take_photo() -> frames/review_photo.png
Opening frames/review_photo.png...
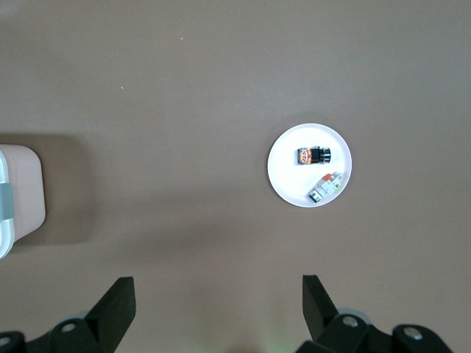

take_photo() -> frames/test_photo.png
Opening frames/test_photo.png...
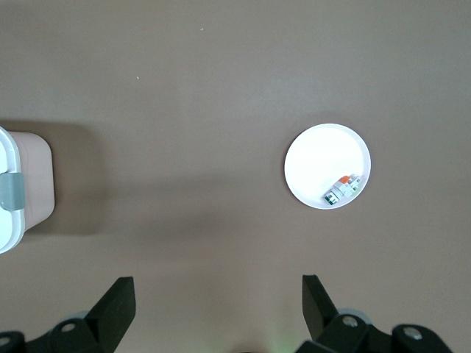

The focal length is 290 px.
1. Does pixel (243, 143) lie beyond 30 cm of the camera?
Yep
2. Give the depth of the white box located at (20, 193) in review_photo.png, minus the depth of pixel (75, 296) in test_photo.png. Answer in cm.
-12.3 cm
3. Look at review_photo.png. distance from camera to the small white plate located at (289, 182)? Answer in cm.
64.2 cm
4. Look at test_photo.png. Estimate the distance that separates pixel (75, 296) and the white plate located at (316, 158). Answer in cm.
65.1 cm
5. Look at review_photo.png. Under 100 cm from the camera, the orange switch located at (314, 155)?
Yep
